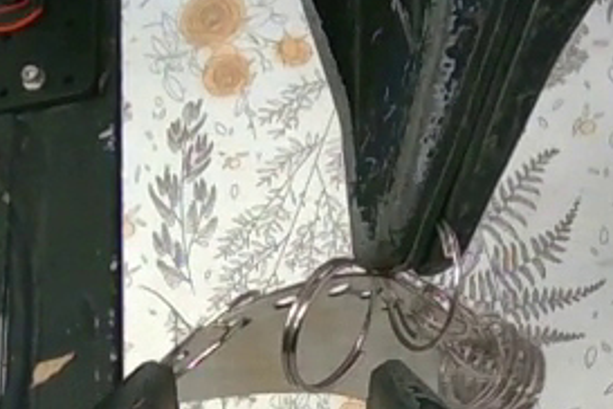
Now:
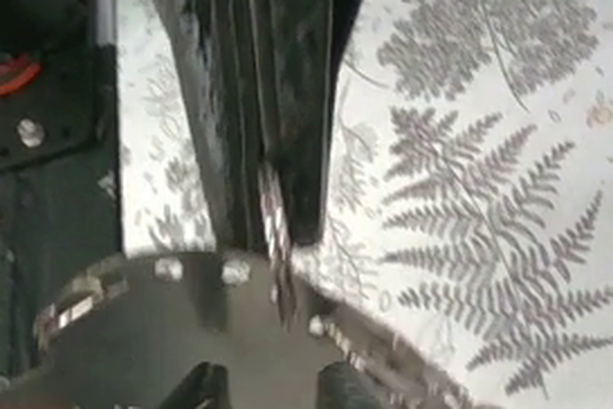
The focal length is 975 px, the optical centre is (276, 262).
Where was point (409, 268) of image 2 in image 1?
hidden
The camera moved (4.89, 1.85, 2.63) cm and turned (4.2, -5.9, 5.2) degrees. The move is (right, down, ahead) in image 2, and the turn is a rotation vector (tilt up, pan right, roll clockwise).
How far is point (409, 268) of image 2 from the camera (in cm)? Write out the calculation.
Match in image 1: hidden, so can't triangulate
Depth: about 43.9 cm
